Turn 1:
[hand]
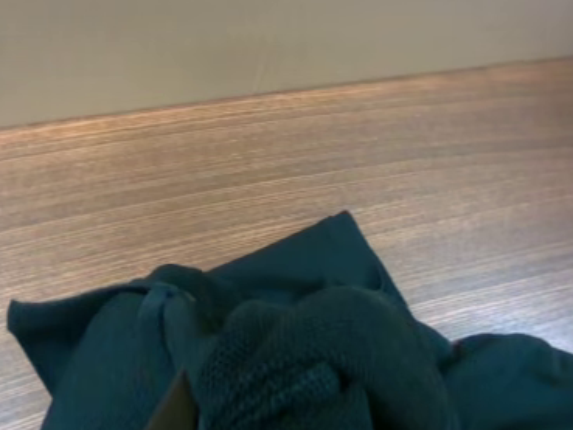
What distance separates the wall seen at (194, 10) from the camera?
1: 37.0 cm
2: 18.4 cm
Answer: 1
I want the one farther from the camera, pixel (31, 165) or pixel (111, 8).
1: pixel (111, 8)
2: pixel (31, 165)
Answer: 2
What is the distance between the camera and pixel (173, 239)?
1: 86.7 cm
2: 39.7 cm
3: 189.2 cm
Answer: 2
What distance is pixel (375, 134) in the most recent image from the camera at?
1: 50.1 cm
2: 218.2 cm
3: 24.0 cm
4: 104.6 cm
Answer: 1
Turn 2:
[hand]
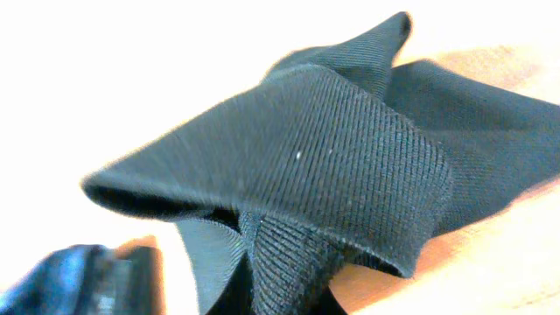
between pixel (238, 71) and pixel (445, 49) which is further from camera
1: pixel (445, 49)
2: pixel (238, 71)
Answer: 2
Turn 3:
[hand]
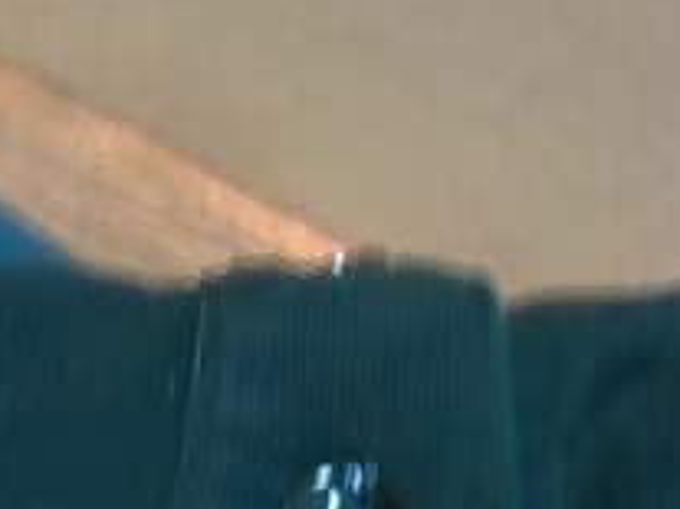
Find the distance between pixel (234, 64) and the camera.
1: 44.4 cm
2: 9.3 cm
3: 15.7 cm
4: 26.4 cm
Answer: 4
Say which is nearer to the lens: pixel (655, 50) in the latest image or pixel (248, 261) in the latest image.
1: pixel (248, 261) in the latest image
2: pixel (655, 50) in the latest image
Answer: 2
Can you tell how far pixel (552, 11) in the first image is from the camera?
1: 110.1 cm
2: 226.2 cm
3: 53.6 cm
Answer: 3
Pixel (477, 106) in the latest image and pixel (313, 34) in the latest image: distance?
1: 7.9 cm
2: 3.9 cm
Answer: 2
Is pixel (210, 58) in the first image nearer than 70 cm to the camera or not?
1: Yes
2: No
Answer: 1
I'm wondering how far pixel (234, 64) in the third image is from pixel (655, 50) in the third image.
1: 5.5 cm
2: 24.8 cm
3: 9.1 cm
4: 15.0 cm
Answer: 3
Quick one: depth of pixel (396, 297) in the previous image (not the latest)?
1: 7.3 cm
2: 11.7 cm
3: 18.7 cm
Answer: 3
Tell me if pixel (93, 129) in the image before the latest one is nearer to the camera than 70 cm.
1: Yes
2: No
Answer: 1
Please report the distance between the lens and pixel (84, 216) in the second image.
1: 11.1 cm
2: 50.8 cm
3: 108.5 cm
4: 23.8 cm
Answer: 2
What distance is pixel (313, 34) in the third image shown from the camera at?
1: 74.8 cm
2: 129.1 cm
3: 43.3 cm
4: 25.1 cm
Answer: 4
